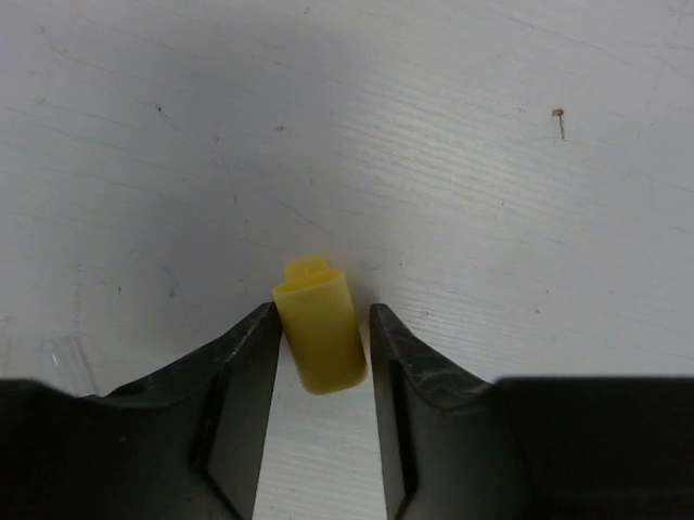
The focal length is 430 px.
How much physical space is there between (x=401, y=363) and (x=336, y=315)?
1.91 inches

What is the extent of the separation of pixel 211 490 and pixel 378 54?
12.2 centimetres

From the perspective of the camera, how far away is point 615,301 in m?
0.156

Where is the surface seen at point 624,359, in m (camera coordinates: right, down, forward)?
(0.111, 0.037, 0.163)

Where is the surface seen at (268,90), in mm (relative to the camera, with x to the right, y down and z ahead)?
(-22, -53, 130)

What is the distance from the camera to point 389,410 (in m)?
0.087

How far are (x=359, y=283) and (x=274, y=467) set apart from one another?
86mm

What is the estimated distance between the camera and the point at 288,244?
0.145 metres

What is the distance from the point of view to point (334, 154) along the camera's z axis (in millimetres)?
136

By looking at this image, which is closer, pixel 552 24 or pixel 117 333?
pixel 552 24

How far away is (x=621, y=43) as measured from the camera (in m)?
0.130

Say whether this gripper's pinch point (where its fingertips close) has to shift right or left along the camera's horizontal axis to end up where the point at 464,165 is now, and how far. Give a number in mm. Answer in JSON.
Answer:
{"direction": "right", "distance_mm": 46}

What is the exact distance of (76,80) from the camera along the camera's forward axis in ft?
0.417

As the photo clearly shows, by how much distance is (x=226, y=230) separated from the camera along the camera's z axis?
142 millimetres

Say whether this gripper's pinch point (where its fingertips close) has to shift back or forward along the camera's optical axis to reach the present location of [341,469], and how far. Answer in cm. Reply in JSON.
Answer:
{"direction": "forward", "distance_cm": 2.4}

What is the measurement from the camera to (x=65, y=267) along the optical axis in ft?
0.473

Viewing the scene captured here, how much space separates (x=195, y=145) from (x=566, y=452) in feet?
0.430

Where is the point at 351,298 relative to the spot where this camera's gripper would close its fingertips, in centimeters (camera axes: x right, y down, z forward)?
(1.0, -0.5, 0.2)

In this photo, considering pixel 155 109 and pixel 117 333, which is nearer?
pixel 155 109

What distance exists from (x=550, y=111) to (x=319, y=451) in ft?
0.491

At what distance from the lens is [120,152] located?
13.4 centimetres

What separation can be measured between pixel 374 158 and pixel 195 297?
0.078m

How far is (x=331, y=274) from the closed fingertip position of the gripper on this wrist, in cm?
1.9

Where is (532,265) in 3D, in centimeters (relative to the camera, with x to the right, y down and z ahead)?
(6.9, 0.1, 15.0)
